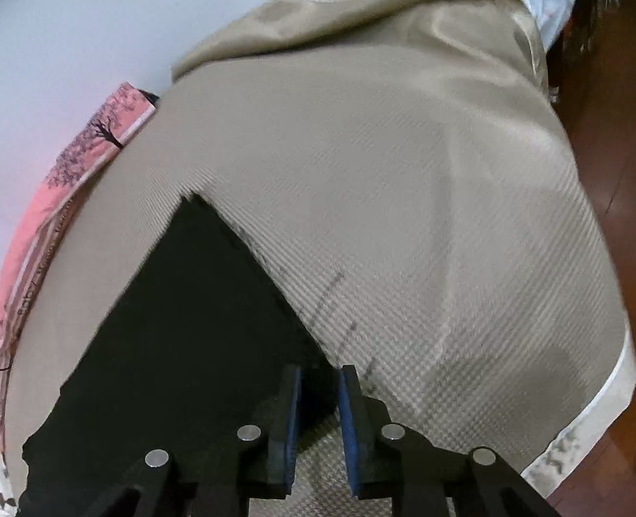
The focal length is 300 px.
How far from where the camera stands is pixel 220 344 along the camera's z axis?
164 millimetres

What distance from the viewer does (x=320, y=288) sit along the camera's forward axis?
0.159 m

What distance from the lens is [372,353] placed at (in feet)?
0.442

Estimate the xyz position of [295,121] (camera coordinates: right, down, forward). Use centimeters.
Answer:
(-1.8, -11.0, 22.7)

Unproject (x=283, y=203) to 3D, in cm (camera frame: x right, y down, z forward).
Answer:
(-2.2, -3.6, 19.5)

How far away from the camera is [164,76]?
1.623 feet

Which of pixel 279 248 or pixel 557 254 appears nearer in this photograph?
pixel 557 254

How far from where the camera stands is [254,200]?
20.6 cm

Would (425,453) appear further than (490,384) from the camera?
No

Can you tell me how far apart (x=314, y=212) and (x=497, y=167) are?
11.4cm

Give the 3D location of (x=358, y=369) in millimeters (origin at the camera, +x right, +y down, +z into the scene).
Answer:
(19, 51, 134)

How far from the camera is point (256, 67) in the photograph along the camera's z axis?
304 millimetres

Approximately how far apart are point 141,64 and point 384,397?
69.8 cm

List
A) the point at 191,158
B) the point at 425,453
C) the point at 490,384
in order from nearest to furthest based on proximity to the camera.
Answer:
the point at 425,453 → the point at 490,384 → the point at 191,158

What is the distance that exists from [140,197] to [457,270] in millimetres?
308

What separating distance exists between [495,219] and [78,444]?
366 mm

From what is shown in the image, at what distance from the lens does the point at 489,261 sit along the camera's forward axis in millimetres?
131

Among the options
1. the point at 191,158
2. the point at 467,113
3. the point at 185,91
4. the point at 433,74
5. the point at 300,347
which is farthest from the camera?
the point at 185,91

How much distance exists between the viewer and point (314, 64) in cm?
26.0

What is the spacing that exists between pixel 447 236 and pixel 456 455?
0.348ft

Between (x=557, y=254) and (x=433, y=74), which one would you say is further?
(x=433, y=74)

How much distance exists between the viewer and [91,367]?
21.3cm

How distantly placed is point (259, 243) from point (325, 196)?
0.050m
